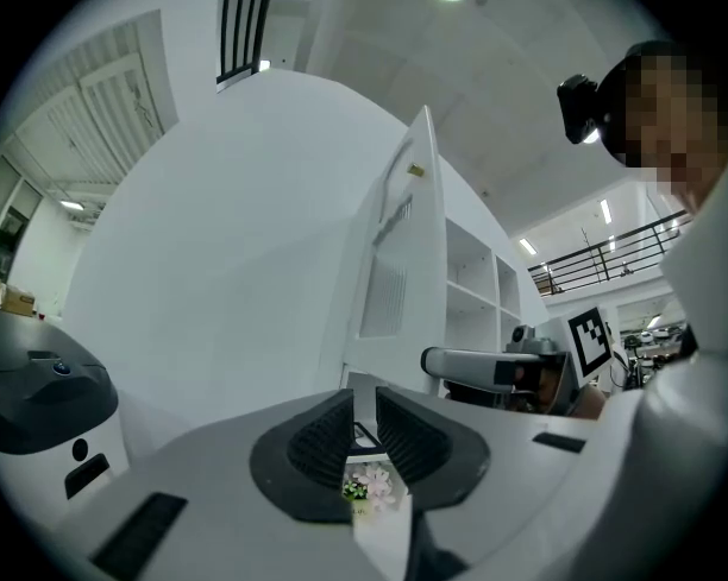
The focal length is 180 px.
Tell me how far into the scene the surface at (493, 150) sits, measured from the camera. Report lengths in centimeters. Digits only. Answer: 267
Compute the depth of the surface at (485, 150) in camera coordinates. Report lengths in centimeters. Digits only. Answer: 272
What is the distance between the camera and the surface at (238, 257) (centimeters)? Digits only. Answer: 57
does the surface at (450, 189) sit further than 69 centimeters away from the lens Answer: yes
